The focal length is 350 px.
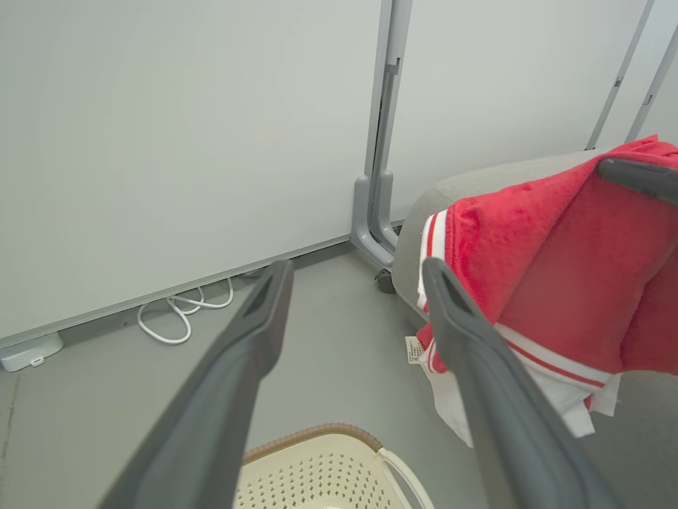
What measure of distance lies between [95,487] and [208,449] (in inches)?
24.31

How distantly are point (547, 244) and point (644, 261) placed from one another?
48 mm

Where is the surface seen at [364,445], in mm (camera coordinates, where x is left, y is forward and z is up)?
(-30, 408, -225)

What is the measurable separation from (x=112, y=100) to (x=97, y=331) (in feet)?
1.520

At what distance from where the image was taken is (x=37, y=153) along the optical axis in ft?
1.638

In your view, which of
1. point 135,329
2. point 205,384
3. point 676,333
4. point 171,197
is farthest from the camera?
point 135,329

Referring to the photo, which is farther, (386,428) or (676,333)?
(386,428)

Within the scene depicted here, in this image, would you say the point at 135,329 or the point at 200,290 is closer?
the point at 135,329

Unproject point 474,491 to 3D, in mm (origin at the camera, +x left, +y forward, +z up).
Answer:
(-201, 497, -354)

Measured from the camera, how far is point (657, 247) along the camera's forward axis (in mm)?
159

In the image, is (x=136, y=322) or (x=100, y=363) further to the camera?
(x=136, y=322)

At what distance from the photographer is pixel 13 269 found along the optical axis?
1.839ft

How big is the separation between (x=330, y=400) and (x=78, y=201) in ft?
1.724

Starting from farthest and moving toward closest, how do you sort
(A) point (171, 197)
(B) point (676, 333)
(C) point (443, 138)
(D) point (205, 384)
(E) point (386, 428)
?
(C) point (443, 138) → (A) point (171, 197) → (E) point (386, 428) → (B) point (676, 333) → (D) point (205, 384)

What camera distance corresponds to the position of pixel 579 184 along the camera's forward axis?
0.568 feet

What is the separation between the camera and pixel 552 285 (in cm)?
20.1

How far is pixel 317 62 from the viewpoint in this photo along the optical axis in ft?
2.089

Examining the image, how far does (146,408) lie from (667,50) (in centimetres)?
178.6

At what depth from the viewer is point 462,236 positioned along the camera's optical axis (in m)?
0.205

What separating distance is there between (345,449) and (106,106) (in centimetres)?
58.0

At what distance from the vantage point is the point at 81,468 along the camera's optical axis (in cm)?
51.7

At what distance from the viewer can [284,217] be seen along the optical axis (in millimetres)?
784

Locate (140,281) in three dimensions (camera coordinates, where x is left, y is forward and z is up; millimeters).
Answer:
(377, 683, -50)
